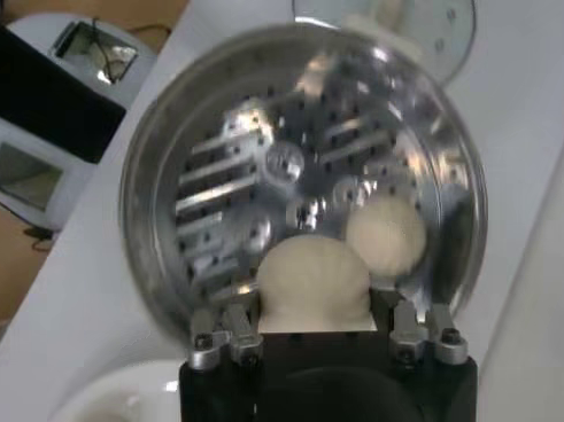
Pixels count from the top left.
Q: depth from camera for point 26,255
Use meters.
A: 1.200
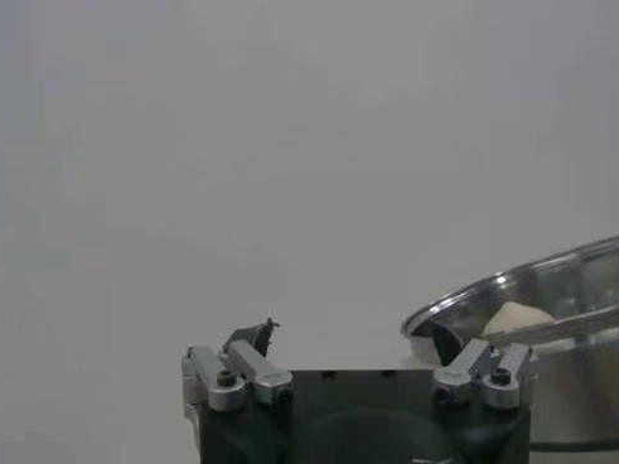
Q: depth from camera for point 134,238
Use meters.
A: 0.604
